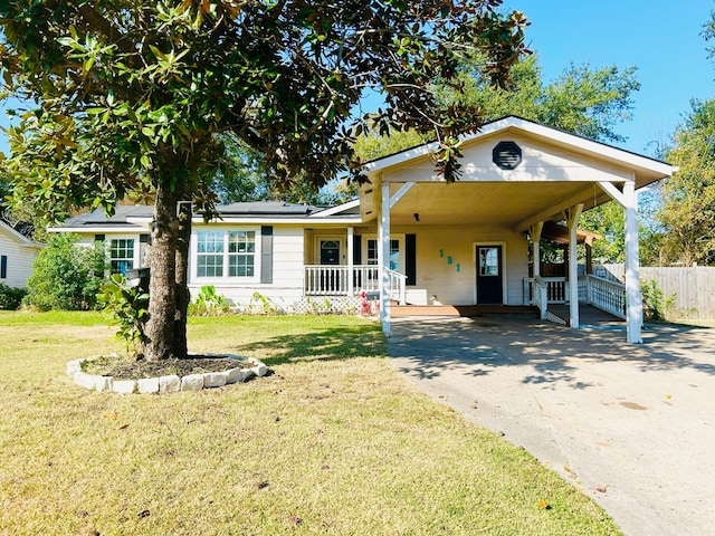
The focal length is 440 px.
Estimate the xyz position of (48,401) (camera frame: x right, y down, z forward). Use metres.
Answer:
(-2.93, 1.27, 4.17)

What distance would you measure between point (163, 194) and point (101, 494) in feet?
12.4

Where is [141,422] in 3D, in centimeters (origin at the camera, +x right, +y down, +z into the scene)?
(-178, 128, 362)

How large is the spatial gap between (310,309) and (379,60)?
28.3 ft

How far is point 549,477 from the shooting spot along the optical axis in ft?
9.25

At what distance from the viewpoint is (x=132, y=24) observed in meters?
5.15

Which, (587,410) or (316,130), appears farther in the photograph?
(316,130)

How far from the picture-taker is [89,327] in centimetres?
1009

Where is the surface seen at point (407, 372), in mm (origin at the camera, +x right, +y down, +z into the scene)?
(639, 1342, 5645)

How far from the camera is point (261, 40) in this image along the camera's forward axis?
472cm

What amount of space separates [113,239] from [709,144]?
27323 millimetres

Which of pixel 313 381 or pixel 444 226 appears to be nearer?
pixel 313 381

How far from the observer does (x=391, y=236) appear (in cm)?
1476

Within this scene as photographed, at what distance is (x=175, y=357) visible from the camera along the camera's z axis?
5.35 metres

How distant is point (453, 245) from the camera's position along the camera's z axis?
14.9 metres

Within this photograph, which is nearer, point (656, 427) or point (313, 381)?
point (656, 427)

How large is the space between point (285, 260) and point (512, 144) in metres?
7.66

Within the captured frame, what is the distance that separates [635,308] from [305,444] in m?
7.37

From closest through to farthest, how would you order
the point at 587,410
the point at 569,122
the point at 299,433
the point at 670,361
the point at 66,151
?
the point at 299,433
the point at 587,410
the point at 66,151
the point at 670,361
the point at 569,122

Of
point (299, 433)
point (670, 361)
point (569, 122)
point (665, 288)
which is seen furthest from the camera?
point (569, 122)

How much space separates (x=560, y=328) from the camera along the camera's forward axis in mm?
10281

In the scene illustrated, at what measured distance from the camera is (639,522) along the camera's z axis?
2.36m

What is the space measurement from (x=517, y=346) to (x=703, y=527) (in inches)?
216
